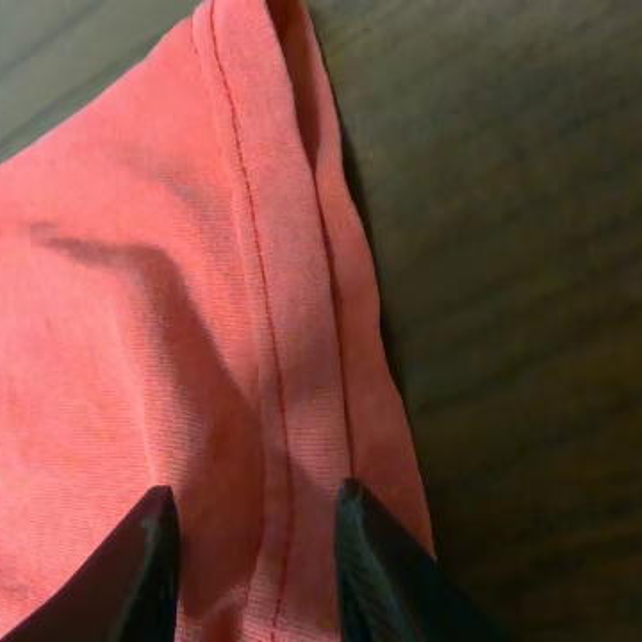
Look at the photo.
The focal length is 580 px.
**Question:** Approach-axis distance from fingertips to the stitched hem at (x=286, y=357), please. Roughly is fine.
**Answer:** 2 cm.

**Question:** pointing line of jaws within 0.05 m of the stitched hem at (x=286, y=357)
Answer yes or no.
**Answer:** yes

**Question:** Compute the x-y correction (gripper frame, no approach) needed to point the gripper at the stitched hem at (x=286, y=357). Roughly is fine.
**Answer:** 1 cm right, 2 cm up.

